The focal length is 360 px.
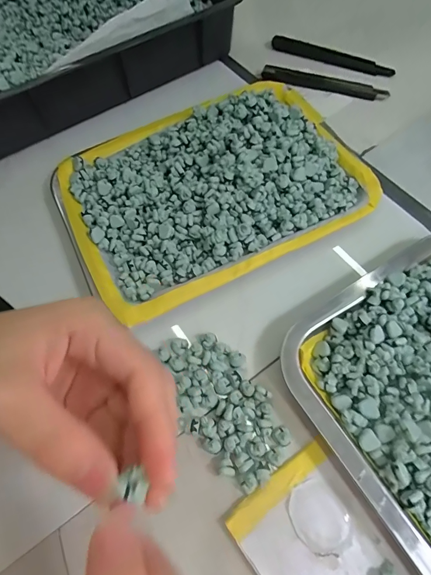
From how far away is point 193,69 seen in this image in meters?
0.42

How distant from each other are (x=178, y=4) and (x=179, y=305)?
312mm

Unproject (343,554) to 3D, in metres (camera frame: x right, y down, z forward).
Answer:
(0.074, 0.155, 0.207)

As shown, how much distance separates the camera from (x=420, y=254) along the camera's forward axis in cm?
27.5

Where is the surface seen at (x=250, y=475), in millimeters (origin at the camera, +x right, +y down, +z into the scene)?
(22, 119, 226)

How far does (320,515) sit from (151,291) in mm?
188

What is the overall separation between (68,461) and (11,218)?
1.158 ft

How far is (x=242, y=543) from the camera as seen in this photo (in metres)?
0.21

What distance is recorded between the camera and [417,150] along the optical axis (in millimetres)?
347

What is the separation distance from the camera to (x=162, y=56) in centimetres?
37.5

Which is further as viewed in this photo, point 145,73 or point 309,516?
point 145,73

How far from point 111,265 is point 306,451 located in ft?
0.66

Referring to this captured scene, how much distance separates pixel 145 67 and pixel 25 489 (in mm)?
393

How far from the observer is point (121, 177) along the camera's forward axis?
0.33 m

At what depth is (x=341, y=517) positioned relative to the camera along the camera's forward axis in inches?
8.44

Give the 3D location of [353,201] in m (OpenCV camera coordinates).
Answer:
(0.116, -0.072, 0.302)

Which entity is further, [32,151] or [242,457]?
[32,151]

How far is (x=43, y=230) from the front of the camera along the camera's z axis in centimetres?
42.1

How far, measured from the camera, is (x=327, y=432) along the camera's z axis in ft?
0.72

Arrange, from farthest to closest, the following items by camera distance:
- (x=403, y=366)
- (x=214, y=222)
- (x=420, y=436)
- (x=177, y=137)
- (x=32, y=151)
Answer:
(x=32, y=151), (x=177, y=137), (x=214, y=222), (x=403, y=366), (x=420, y=436)

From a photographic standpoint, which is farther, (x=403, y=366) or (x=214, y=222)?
(x=214, y=222)

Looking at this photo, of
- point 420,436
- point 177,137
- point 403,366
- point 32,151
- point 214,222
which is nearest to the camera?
point 420,436

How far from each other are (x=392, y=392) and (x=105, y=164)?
30.6 cm
